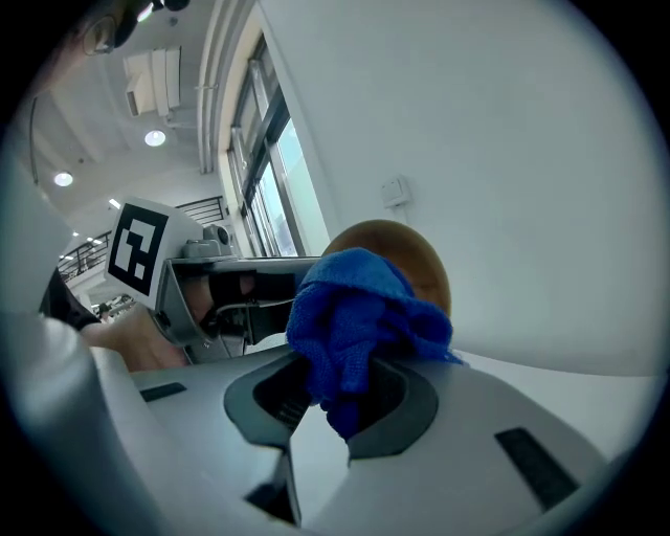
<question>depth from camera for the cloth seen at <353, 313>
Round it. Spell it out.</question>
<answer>Eight centimetres</answer>
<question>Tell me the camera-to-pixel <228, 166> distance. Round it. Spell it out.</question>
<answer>Three hundred twenty-nine centimetres</answer>
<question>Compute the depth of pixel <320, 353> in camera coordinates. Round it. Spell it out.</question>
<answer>Eight centimetres</answer>
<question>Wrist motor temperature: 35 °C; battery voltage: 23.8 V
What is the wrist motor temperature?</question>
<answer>The wrist motor temperature is 35 °C.</answer>
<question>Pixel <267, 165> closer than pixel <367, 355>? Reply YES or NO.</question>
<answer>NO</answer>
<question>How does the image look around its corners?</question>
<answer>The corners are dark, with the round edge of a wide-angle lens view showing.</answer>
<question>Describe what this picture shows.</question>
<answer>A gripper holds a bunched blue cloth in front of a round brown object, with a white wall, tall windows, a black-and-white marker and part of another gripper device with a person's hand or arm nearby.</answer>
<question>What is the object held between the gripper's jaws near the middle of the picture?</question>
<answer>A blue cloth</answer>
